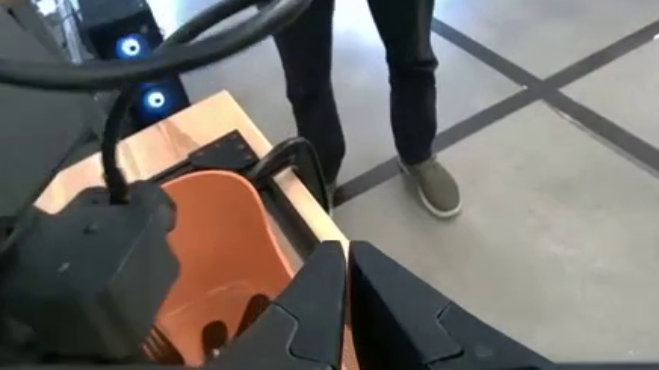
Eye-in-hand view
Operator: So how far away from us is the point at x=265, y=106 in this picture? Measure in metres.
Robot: Around 2.07 meters.
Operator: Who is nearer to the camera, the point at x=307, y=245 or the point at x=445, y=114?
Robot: The point at x=307, y=245.
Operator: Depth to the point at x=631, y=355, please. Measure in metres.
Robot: Around 1.13 meters.
